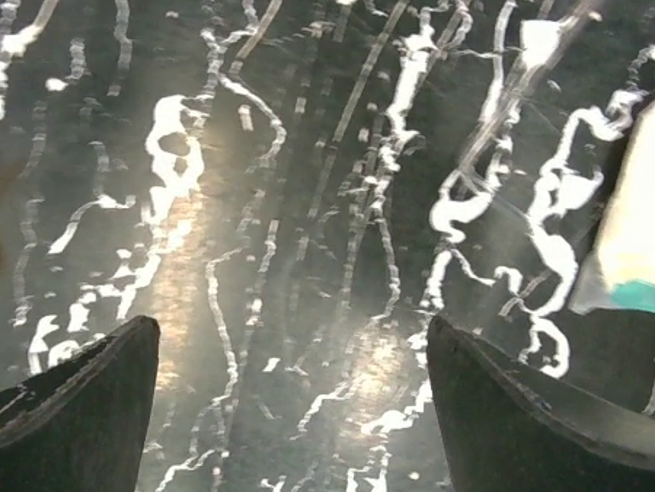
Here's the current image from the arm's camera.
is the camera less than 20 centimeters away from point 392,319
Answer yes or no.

No.

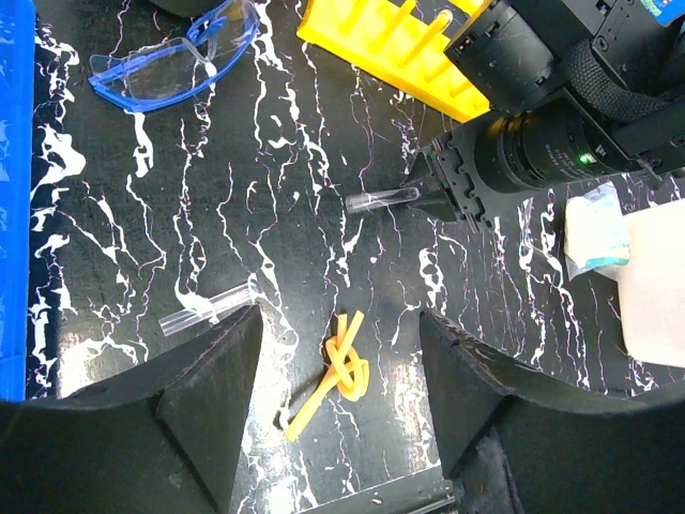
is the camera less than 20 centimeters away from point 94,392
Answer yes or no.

Yes.

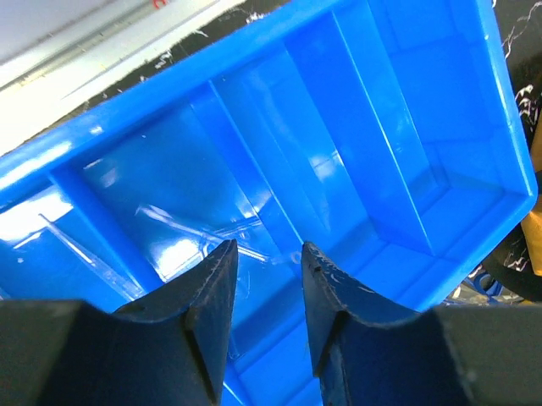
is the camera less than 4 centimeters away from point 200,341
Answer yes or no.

No.

